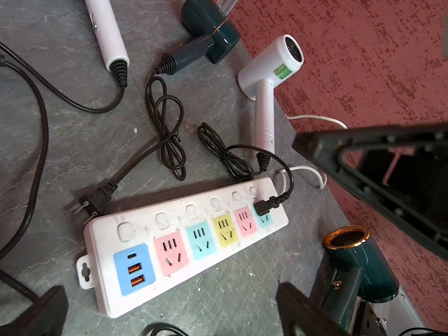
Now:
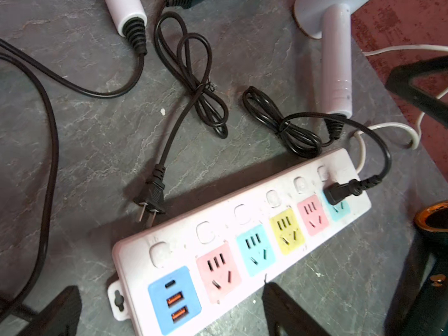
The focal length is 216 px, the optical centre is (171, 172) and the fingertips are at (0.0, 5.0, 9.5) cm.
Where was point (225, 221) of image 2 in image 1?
[179, 214]
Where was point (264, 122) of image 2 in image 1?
[212, 151]
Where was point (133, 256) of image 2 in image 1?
[104, 229]
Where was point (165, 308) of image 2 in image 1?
[126, 274]
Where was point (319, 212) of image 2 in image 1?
[250, 220]
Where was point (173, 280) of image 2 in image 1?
[134, 253]
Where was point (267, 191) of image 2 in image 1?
[212, 198]
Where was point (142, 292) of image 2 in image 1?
[108, 258]
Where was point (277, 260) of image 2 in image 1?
[217, 250]
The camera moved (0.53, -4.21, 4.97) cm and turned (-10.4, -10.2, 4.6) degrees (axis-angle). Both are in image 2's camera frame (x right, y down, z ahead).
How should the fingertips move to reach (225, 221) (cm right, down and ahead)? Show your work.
Same point in image 1: (179, 214)
Lens distortion: small
Without the rotation = (179, 214) rotated by (10.4, 10.2, -4.6) degrees = (220, 172)
Shift in y = 172 − 221 = -49 px
Pixels from centre = 172 − 172 = 0 px
Depth = (focal length × move down − pixels from centre × move ahead) / shift = (216 × (-4.21) − 0 × 4.97) / (-49) = (-909.36 − 0) / (-49) = -909.36 / (-49) = 18.6 cm
Right of the camera ≈ 4.7 cm
Down from the camera ≈ 3.9 cm
Offset = (right, down, depth) − fingertips = (4.7, 3.9, 18.6) − (0.0, 5.0, 9.5) = (4.7, -1.1, 9.1) cm
Between the fingers? no
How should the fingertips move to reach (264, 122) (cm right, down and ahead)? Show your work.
Same point in image 1: (212, 151)
Lens distortion: small, but non-square pixels can throw off triangulation
Estimated depth ≈ 25.9 cm
Right of the camera ≈ 11.2 cm
Down from the camera ≈ -5.7 cm
Offset = (right, down, depth) − fingertips = (11.2, -5.7, 25.9) − (0.0, 5.0, 9.5) = (11.2, -10.7, 16.4) cm
Between the fingers? no
